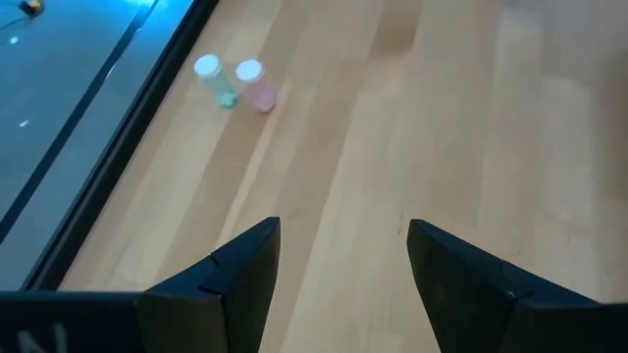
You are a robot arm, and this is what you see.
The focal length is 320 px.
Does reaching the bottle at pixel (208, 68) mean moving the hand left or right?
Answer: left
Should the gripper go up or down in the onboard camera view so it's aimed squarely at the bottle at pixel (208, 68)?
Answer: up
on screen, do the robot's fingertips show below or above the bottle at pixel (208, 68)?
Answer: below
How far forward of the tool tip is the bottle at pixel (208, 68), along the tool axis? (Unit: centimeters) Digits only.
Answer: 25.3
